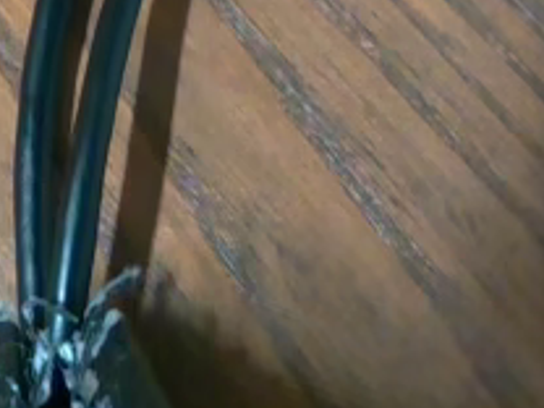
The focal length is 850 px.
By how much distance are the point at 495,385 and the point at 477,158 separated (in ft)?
0.09

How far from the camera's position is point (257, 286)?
4.27 inches

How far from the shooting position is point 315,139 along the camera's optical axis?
11.5cm

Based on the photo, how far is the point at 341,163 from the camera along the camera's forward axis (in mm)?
114

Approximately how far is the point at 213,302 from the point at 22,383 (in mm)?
29

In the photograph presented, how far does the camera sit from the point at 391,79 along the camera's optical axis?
0.12 metres

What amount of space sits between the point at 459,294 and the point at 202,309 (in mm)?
31

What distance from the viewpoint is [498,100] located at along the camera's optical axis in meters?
0.12

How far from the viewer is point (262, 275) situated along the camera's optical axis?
10.9 cm

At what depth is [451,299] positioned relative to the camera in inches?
4.43

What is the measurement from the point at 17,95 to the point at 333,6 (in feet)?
0.15

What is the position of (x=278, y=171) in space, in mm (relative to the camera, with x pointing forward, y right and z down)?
(112, 0, -4)

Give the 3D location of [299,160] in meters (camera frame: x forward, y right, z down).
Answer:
(0.113, 0.003, -0.006)

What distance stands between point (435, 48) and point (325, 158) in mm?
22

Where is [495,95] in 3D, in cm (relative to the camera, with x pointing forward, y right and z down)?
(12.1, 2.8, -1.5)

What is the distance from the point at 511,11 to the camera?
0.408ft

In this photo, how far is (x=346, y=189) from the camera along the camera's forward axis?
0.373ft

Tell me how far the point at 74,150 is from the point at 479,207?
51mm
